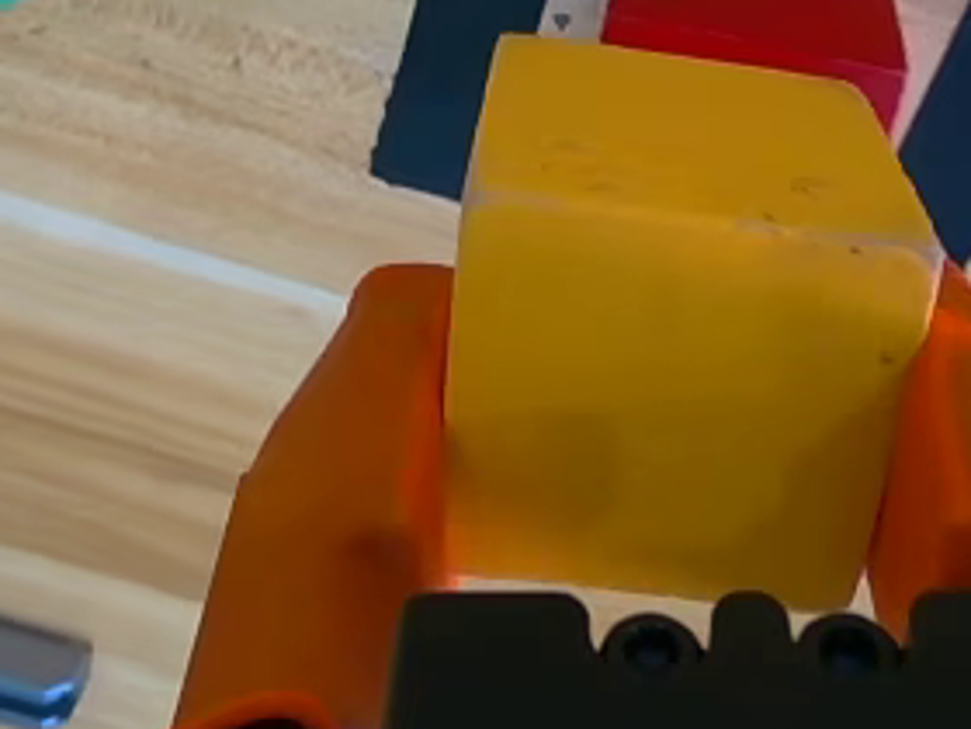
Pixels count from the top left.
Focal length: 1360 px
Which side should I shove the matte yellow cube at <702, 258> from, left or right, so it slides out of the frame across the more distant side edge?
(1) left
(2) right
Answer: 2
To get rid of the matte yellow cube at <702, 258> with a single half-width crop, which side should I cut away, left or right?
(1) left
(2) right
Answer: 2
